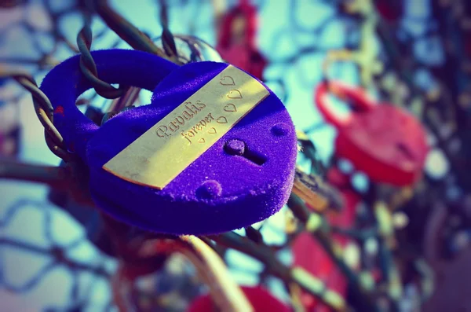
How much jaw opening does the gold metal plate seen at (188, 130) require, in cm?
1.5 cm

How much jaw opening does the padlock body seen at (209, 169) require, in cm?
5.8 cm

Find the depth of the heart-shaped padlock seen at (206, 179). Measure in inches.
9.4 in

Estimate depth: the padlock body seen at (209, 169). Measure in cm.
24.2 cm

